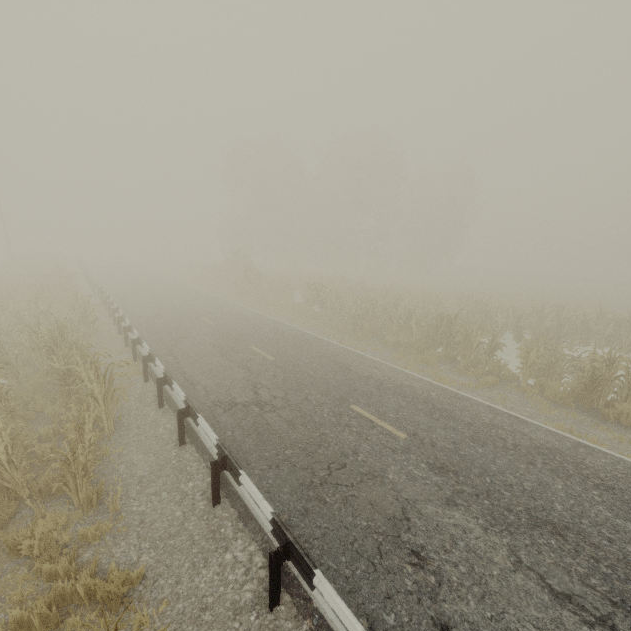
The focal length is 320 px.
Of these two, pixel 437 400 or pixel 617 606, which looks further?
pixel 437 400

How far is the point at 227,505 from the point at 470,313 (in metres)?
16.9

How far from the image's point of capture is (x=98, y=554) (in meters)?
4.66

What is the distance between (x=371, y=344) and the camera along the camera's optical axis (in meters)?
14.9

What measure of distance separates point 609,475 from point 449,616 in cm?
501

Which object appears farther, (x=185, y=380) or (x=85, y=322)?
(x=85, y=322)

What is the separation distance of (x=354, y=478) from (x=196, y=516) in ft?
9.26

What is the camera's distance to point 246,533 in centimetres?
503

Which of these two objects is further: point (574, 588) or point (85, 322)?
point (85, 322)

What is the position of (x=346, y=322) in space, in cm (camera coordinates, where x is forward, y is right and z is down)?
(1846, 179, 40)

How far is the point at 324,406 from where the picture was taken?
856cm

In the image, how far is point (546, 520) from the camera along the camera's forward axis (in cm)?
520

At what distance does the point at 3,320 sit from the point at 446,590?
17.0 m

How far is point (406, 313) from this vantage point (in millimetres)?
15514

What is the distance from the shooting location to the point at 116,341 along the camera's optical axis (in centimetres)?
1391

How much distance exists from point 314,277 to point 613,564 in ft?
90.5

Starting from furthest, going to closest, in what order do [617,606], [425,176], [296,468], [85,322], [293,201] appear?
[425,176] > [293,201] > [85,322] > [296,468] > [617,606]

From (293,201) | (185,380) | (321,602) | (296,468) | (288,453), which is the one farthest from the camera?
(293,201)

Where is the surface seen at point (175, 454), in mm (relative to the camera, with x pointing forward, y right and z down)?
(6848, -2998, 2975)

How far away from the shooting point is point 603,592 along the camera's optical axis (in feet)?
13.6

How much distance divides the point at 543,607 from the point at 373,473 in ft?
9.29

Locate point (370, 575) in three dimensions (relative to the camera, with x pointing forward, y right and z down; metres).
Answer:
(4.31, 0.74, 3.50)
